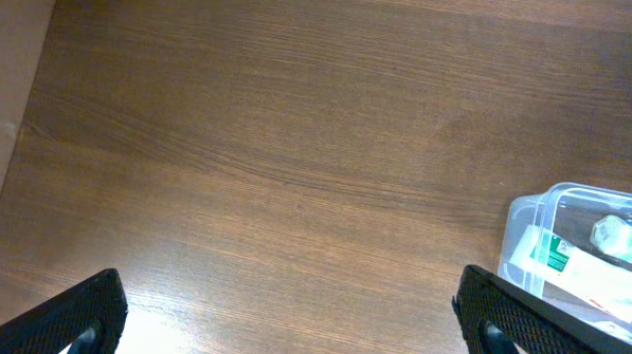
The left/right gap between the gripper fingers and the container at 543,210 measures twenty-five centimetres to the right.
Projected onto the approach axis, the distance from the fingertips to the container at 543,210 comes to twenty-one centimetres.
